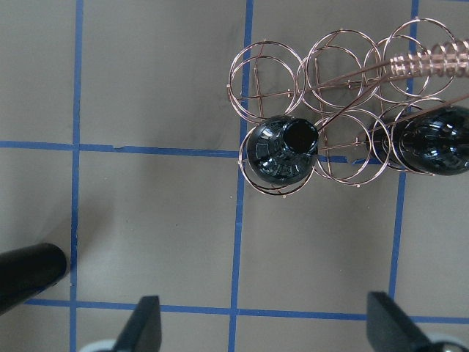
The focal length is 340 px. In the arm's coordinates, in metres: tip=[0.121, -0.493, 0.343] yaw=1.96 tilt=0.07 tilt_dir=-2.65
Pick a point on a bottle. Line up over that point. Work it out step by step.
Bottle: at (282, 144)
Spot straight below the gripper: (247, 210)
Gap right in the image: about 0.022 m
Gap up in the image: about 0.080 m
Image right, in the arm's axes = (cos(yaw), sin(yaw)) = (cos(1.96), sin(1.96)) = (-0.379, 0.925)
Image up, in the arm's axes = (-sin(yaw), cos(yaw)) = (-0.925, -0.379)
Move = gap right * image right + gap up * image up = 0.022 * (-0.379, 0.925) + 0.080 * (-0.925, -0.379) = (-0.082, -0.010) m
Goal = tip + move = (0.121, -0.493) + (-0.082, -0.010) = (0.039, -0.503) m
Length of the move = sqrt((-0.082)^2 + (-0.010)^2) = 0.083 m
Lined up to begin with (within 0.02 m)? 0.083 >= 0.02, so no
